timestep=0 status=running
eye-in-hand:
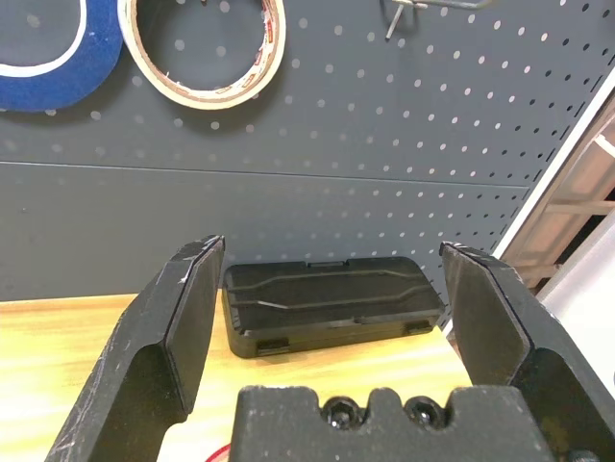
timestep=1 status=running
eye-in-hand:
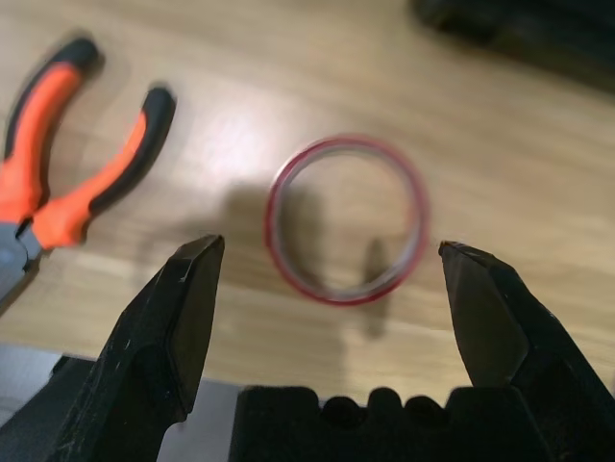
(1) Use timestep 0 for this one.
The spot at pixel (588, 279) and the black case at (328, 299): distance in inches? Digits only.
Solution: 18.7
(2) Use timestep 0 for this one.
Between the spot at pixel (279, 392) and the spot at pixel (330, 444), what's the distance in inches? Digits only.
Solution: 0.5
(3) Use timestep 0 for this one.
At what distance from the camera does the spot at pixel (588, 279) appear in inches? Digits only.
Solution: 22.6
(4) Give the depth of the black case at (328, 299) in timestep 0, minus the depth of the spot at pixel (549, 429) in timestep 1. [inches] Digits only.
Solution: 10.8
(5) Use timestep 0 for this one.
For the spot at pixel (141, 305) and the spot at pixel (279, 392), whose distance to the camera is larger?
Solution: spot at pixel (141, 305)
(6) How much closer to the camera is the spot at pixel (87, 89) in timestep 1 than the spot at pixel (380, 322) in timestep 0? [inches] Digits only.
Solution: 6.2
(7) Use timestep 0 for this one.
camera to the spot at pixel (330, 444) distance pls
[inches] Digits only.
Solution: 2.1
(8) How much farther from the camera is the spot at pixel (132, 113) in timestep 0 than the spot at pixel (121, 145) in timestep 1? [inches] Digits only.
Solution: 1.8
